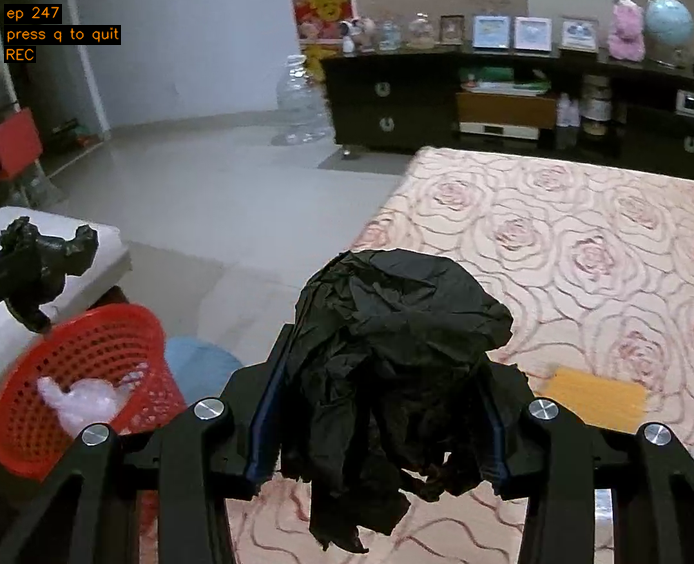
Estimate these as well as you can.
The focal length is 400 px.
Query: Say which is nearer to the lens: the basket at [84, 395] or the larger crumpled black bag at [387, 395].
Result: Of the two, the basket at [84, 395] and the larger crumpled black bag at [387, 395], the one nearest the camera is the larger crumpled black bag.
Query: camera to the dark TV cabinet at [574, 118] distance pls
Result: Relative to the camera, the dark TV cabinet at [574, 118] sits at a depth of 1.24 meters.
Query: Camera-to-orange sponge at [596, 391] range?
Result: The distance from the camera to the orange sponge at [596, 391] is 0.24 meters.
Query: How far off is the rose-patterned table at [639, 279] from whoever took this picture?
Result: The rose-patterned table at [639, 279] sits 0.33 meters from the camera.
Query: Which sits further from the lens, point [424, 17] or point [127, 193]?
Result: In this photo, of point [127, 193] and point [424, 17], the more distant one is point [127, 193].
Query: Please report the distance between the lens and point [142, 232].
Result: Looking through the camera, point [142, 232] is about 1.49 meters away.
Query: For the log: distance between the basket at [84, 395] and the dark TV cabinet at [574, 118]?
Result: A string stretched from the basket at [84, 395] to the dark TV cabinet at [574, 118] would measure 1.62 meters.
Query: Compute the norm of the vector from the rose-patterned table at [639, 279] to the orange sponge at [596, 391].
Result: The distance of the rose-patterned table at [639, 279] from the orange sponge at [596, 391] is about 0.17 meters.
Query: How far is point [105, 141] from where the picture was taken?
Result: Point [105, 141] appears at a camera distance of 3.06 meters.
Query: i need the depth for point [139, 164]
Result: Seen from the camera, point [139, 164] lies at a depth of 2.20 meters.
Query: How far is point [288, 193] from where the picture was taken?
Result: From where the picture was taken, point [288, 193] is about 1.47 meters away.
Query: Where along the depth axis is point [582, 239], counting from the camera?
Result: Point [582, 239] is at a depth of 0.40 meters.
